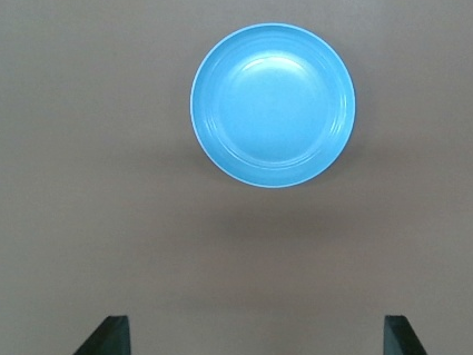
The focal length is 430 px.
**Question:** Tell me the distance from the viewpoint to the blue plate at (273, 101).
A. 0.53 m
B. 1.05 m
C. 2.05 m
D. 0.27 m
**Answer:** A. 0.53 m

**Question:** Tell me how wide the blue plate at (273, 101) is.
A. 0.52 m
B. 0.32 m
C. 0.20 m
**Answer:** C. 0.20 m

